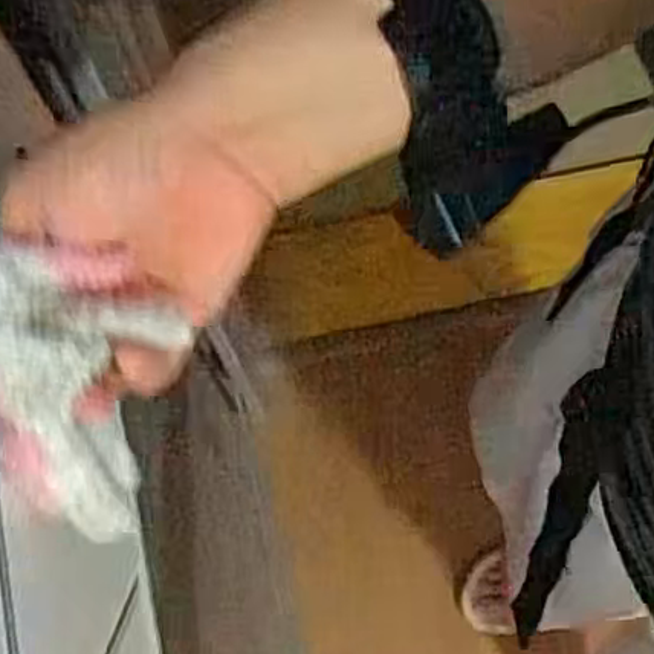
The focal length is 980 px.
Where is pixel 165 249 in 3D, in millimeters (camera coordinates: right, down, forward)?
(-57, -27, 353)

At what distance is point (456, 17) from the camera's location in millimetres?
346

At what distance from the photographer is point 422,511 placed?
1.277 meters

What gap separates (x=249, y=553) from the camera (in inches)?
49.27

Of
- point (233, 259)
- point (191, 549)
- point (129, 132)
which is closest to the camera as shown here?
point (129, 132)

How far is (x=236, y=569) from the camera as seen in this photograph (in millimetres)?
1254

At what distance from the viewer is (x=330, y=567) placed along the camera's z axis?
126.9 cm

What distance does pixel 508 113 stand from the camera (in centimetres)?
37.5

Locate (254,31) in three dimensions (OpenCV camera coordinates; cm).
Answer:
(-2.4, -9.7, 33.5)

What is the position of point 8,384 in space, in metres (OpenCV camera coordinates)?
(-0.098, 0.018, 0.307)

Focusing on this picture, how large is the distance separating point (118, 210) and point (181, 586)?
3.236 ft

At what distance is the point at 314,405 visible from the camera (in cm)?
124.9

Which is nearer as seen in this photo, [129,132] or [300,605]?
[129,132]

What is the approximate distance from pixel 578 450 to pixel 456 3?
202 mm

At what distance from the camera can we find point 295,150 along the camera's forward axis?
1.136 ft

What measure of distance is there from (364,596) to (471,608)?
0.143 m

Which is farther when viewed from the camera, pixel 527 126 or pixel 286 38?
pixel 527 126

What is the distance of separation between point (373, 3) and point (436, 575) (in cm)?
105.3

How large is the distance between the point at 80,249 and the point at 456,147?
14.6 cm

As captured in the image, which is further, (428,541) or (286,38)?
(428,541)

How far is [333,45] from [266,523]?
0.983 metres

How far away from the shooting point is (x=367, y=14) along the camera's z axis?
1.117 ft

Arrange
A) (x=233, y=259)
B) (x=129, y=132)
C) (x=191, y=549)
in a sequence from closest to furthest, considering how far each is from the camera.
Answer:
1. (x=129, y=132)
2. (x=233, y=259)
3. (x=191, y=549)
